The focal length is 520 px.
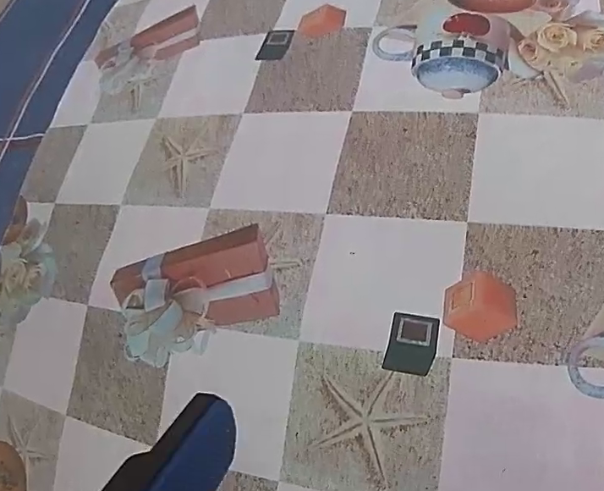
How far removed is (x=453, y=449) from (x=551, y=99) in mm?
180

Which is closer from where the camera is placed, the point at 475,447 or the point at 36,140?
the point at 475,447

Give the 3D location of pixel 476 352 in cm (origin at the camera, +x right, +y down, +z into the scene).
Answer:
(7.0, 4.4, 20.1)

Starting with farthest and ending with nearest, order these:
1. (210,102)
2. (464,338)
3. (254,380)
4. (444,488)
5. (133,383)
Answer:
(210,102), (133,383), (254,380), (464,338), (444,488)

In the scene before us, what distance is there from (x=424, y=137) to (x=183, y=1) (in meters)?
0.247

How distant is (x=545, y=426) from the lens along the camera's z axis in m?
0.180

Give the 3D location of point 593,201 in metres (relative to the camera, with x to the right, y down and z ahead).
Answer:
(0.131, -0.020, 0.209)

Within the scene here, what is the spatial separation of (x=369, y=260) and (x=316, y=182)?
2.10 inches

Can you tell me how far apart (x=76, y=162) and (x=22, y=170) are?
6.9 centimetres

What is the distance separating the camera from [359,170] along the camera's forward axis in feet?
0.848

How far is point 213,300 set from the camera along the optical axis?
0.845ft

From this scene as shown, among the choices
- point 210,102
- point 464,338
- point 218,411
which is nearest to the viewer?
point 218,411

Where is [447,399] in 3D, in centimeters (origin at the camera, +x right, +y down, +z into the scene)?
(5.7, 6.3, 19.9)

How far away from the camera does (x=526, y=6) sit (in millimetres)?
266

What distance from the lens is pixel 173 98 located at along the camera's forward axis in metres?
0.332

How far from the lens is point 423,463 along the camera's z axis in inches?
7.57

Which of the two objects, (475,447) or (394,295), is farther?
(394,295)

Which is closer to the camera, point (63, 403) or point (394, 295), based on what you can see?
point (394, 295)

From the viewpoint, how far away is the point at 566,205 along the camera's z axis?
21.3 cm

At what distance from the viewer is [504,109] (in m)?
0.245

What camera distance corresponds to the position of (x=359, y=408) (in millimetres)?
211

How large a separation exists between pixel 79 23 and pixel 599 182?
465 millimetres

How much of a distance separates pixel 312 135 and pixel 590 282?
161mm
